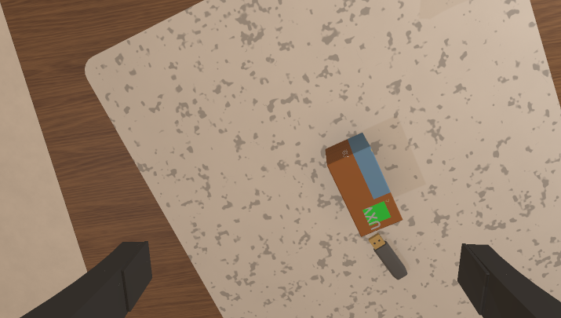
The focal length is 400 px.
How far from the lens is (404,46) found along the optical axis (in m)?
0.343

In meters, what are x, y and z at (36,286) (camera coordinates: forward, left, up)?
(1.435, 0.854, -0.448)

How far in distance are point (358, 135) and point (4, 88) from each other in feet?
4.219

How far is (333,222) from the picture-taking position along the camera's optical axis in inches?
15.46

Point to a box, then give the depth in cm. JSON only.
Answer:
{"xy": [362, 184], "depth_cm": 32.2}

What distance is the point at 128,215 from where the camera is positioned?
412 millimetres

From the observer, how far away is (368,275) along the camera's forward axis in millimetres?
405

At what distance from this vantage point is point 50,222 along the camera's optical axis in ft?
4.464

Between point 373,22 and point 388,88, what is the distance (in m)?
0.058

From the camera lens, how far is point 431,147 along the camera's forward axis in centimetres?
36.4

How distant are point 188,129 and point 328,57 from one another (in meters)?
0.146

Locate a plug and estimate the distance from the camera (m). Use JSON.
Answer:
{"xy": [387, 257], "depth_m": 0.387}

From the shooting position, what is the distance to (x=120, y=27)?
362mm

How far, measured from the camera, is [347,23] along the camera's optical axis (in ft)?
1.121

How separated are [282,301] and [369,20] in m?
0.292

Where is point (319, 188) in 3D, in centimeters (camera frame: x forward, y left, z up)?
(38.4, -3.8, -2.8)
